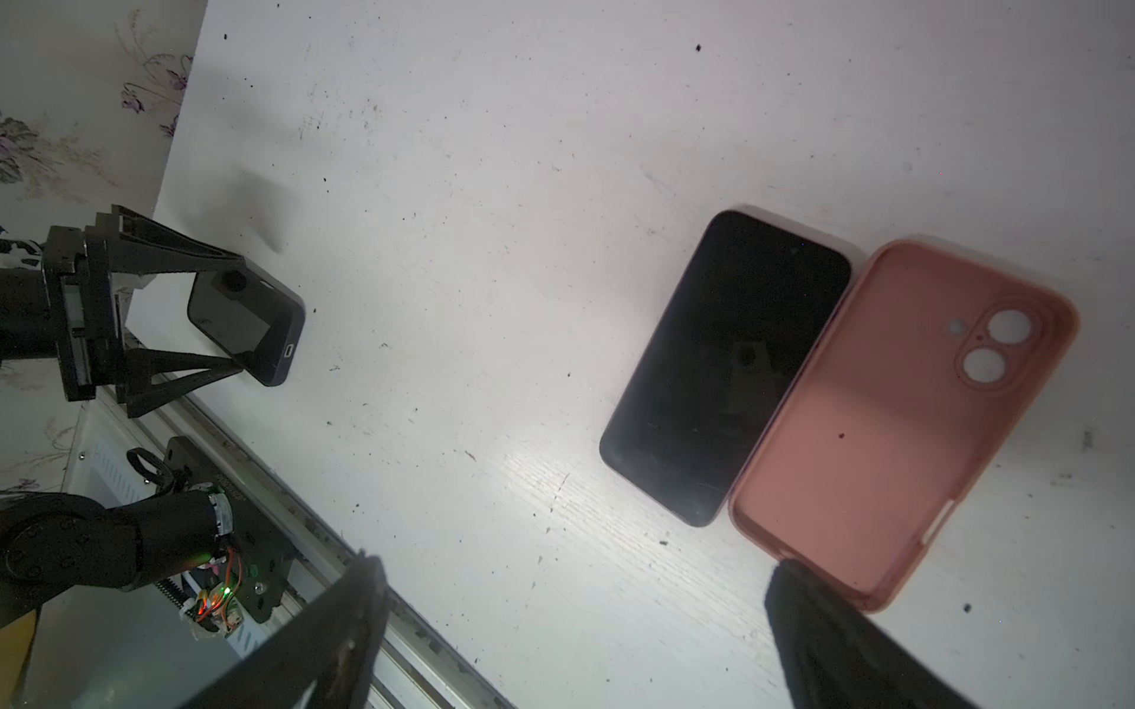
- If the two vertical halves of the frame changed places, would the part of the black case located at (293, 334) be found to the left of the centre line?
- No.
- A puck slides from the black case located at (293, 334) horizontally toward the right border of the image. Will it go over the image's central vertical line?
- Yes.
